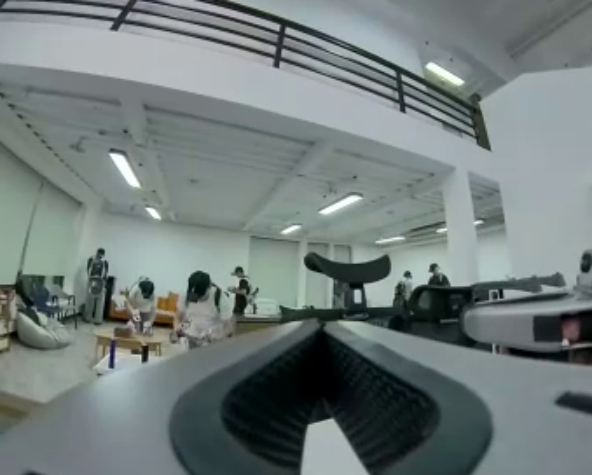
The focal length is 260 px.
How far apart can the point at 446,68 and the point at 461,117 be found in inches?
65.06

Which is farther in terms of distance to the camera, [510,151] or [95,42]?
[510,151]

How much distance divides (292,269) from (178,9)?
17.800 ft

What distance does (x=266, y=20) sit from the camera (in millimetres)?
2236

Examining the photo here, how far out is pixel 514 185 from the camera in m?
2.775

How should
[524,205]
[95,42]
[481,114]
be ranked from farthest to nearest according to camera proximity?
[481,114] → [524,205] → [95,42]

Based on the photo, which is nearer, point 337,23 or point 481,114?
point 337,23

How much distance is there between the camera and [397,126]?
2.419 meters

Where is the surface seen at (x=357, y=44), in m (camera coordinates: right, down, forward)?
(0.768, -2.522, 2.826)

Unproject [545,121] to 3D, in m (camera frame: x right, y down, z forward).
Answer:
(3.147, -1.374, 2.265)

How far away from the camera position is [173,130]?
107.37 inches

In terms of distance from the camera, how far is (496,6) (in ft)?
9.502

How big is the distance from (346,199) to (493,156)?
7.529ft

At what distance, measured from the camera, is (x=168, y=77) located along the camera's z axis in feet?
5.583

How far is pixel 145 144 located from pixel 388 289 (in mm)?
5444

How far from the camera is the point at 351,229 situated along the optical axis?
5884 millimetres

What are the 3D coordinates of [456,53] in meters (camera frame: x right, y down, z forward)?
(2.897, -3.297, 3.531)

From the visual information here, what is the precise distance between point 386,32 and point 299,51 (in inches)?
79.05

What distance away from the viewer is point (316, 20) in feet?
8.654

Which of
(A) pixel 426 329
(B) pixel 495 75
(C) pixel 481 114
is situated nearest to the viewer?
(A) pixel 426 329

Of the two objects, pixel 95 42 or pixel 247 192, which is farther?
pixel 247 192

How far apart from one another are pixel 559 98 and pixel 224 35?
401.1 centimetres

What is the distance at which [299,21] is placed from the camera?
2.532 metres
